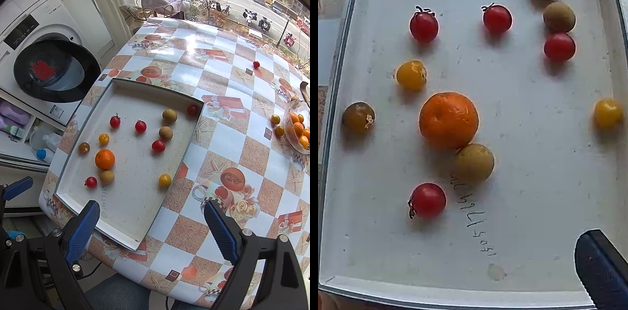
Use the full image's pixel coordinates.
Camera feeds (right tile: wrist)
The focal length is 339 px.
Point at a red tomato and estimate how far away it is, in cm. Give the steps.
Position in the image: (428, 200)
Edge pixels: (408, 201), (446, 201)
Apparent span = 446 - 408 = 38 px
Actual span ≈ 2.4 cm
Distance from the camera = focal length · actual span / apparent span = 339 · 2.4 / 38 = 21.4 cm
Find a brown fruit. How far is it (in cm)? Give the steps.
Position in the image: (474, 164)
Edge pixels: (469, 184), (478, 144)
Apparent span = √((478 - 469)² + (184 - 144)²) = 41 px
Actual span ≈ 2.6 cm
Distance from the camera = focal length · actual span / apparent span = 339 · 2.6 / 41 = 21.5 cm
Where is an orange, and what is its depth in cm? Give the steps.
Position in the image: (448, 120)
Edge pixels: (419, 120), (479, 122)
Apparent span = √((479 - 419)² + (122 - 120)²) = 60 px
Actual span ≈ 3.9 cm
Distance from the camera = focal length · actual span / apparent span = 339 · 3.9 / 60 = 22.0 cm
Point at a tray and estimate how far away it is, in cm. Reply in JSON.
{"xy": [540, 230], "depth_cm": 21.9}
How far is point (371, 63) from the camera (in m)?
0.26
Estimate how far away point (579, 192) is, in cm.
22.3
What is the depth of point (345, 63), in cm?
23.9
